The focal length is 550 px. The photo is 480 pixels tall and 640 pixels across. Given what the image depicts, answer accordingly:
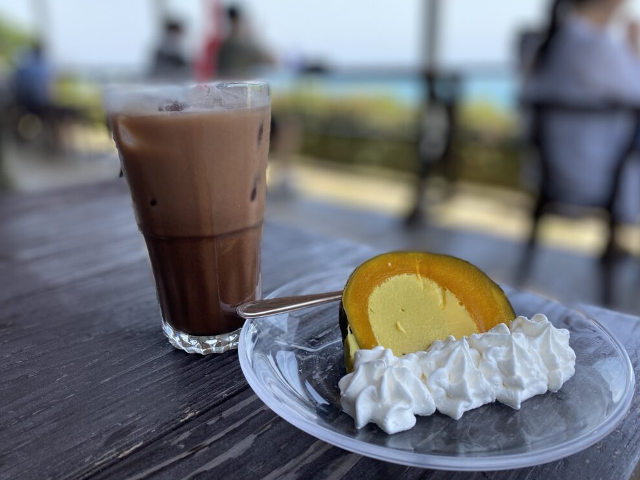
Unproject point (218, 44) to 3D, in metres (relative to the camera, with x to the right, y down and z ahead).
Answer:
(-0.86, -1.66, 4.67)

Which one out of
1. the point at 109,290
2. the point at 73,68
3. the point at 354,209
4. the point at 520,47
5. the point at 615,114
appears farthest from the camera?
the point at 73,68

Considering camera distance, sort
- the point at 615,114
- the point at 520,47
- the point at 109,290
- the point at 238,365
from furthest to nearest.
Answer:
the point at 520,47 → the point at 615,114 → the point at 109,290 → the point at 238,365

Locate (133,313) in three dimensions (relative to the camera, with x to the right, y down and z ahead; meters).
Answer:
(-0.24, 0.09, 0.69)

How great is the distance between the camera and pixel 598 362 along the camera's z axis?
50 cm

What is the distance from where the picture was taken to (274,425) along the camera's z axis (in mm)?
475

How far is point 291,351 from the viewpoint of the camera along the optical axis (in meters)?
0.55

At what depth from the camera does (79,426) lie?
47cm

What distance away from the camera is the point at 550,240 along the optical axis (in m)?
3.02

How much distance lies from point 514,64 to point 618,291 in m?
1.37

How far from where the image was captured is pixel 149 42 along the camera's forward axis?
25.3 ft

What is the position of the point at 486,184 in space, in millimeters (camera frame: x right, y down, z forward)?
(1255, -421, 4133)

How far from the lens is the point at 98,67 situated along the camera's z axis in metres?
7.19

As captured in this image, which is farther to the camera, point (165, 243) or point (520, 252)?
point (520, 252)

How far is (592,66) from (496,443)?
7.20ft

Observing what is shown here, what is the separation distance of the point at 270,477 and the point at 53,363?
297 millimetres

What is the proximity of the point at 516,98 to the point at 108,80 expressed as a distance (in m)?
5.71

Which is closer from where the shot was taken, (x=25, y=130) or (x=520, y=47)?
(x=520, y=47)

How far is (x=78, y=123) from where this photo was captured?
6316 millimetres

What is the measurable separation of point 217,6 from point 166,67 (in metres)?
1.33

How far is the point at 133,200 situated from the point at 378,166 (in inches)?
167

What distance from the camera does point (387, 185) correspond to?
458cm

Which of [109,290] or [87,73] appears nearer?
[109,290]
